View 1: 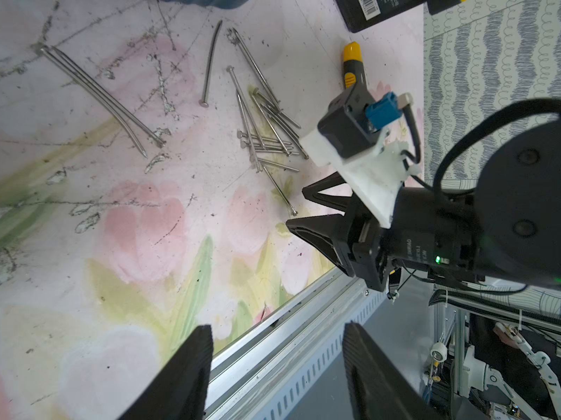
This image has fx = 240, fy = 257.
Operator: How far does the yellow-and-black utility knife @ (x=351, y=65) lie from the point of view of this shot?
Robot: The distance between the lens and the yellow-and-black utility knife @ (x=351, y=65) is 12.6 inches.
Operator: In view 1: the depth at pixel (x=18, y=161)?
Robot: In camera coordinates, pixel (x=18, y=161) has a depth of 5.0 inches.
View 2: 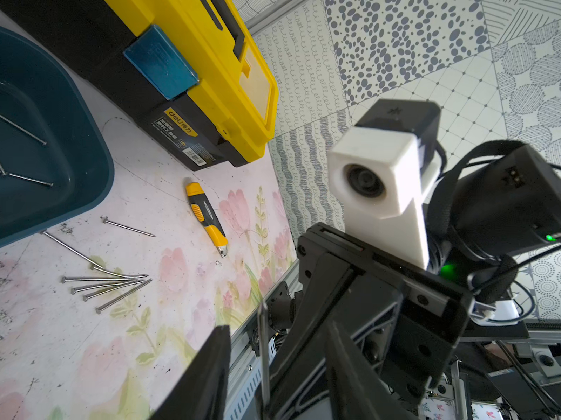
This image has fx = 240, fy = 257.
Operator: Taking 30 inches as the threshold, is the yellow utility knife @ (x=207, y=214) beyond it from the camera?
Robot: no
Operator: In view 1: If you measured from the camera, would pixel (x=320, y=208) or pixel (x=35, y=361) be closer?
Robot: When pixel (x=320, y=208) and pixel (x=35, y=361) are compared by distance to the camera, the closer is pixel (x=35, y=361).
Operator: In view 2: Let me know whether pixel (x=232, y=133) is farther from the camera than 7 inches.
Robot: yes
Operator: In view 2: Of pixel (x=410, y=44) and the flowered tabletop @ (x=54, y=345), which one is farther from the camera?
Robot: Given the flowered tabletop @ (x=54, y=345) and pixel (x=410, y=44), the farther one from the lens is pixel (x=410, y=44).
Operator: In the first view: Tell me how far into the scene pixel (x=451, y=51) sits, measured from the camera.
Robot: The range from the camera to pixel (x=451, y=51) is 23.5 inches.
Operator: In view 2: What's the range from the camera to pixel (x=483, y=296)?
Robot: The camera sees pixel (x=483, y=296) at a depth of 8.3 inches.
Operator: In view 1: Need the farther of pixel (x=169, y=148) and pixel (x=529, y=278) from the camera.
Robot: In terms of distance to the camera, between pixel (x=169, y=148) and pixel (x=529, y=278) the larger belongs to pixel (x=169, y=148).
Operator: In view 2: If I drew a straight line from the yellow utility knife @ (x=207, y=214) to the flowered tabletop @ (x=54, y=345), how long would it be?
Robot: In the real scene, the yellow utility knife @ (x=207, y=214) and the flowered tabletop @ (x=54, y=345) are separated by 9.9 inches, point to point.
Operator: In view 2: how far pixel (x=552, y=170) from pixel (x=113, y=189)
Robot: From pixel (x=552, y=170) to pixel (x=113, y=189) it is 17.1 inches.
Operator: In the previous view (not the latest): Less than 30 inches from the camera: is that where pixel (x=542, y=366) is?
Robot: no
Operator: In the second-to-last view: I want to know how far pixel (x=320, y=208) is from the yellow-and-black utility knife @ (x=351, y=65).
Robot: distance from pixel (x=320, y=208) to the yellow-and-black utility knife @ (x=351, y=65) is roughly 7.5 inches
